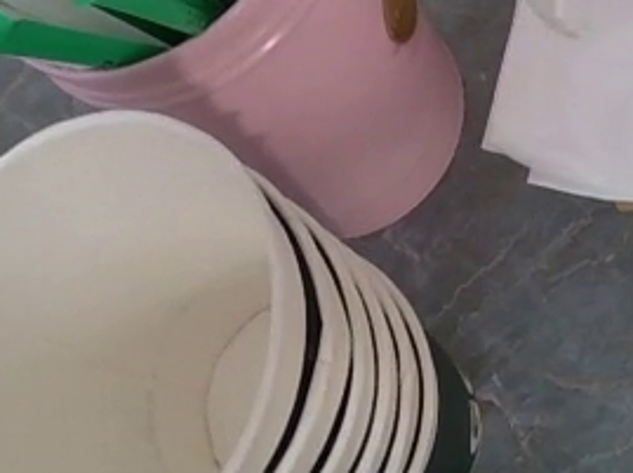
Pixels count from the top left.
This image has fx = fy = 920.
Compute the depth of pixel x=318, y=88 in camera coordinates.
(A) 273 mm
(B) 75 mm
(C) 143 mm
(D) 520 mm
A
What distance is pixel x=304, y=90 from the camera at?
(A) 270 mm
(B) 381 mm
A
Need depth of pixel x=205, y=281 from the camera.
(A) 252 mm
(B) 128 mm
A
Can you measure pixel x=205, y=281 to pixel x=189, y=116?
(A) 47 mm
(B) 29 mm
A
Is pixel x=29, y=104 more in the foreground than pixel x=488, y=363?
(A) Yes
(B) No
B
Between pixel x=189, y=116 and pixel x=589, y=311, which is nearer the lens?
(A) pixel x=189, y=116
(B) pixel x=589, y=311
A
